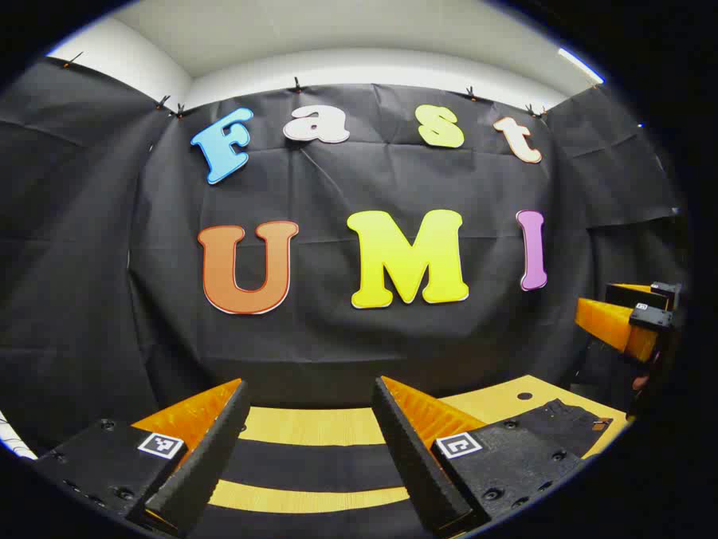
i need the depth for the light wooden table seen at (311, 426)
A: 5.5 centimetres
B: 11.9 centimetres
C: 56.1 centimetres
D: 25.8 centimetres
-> C
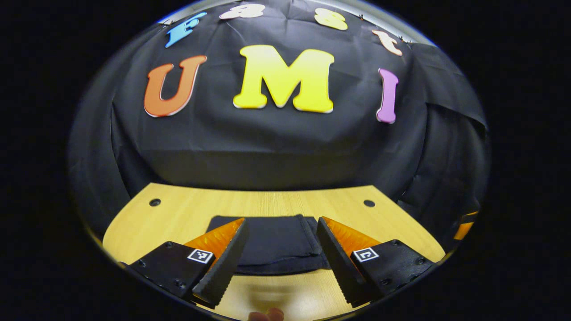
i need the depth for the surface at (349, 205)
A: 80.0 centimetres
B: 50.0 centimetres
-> B
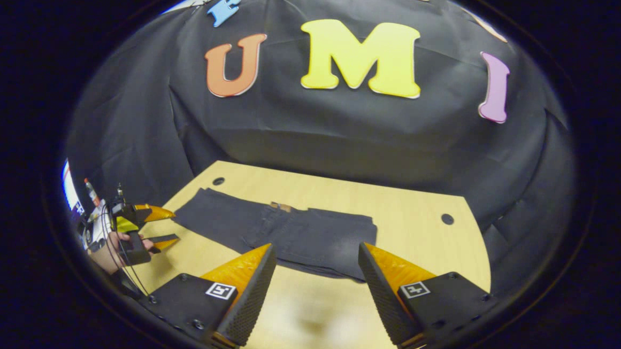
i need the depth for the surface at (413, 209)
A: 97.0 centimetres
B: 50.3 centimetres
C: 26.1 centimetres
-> B
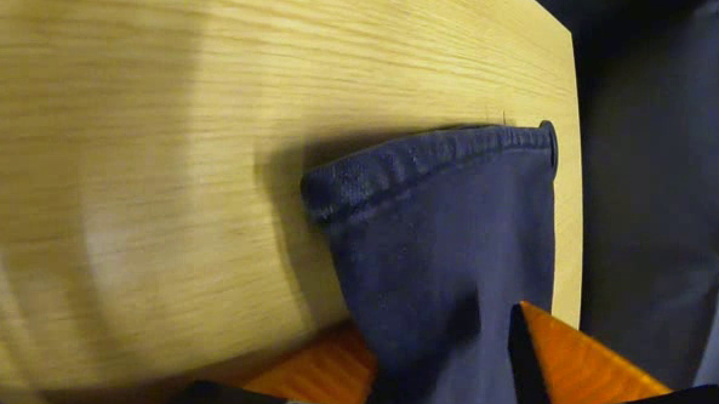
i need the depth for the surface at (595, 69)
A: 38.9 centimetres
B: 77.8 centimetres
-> A
